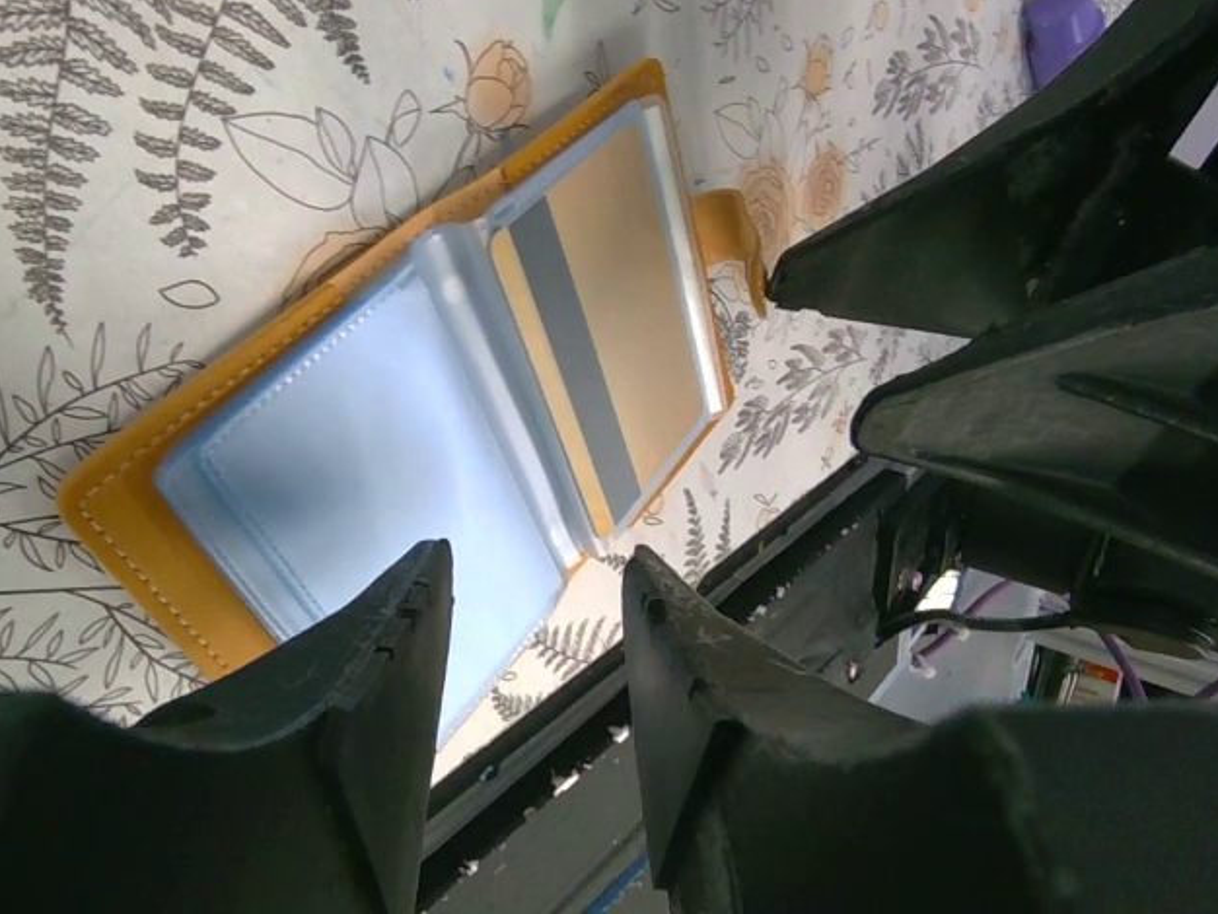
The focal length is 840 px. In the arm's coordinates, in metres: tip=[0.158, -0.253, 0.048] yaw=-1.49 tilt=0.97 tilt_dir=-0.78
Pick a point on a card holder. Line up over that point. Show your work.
Card holder: pixel (119, 514)
Spot straight below the gripper: (425, 520)
Gap right in the picture ≈ -0.056 m
Gap up in the picture ≈ 0.017 m
Picture right, in the arm's axes = (cos(yaw), sin(yaw)) = (cos(-1.49), sin(-1.49)) = (0.081, -0.997)
Picture up, in the arm's axes = (-sin(yaw), cos(yaw)) = (0.997, 0.081)
Move = gap right * picture right + gap up * picture up = -0.056 * (0.081, -0.997) + 0.017 * (0.997, 0.081) = (0.012, 0.057) m
New position = tip + move = (0.158, -0.253) + (0.012, 0.057) = (0.170, -0.196) m
Distance to move = sqrt(0.012^2 + 0.057^2) = 0.058 m
Lined up to begin with (within 0.02 m)? 0.058 >= 0.02, so no
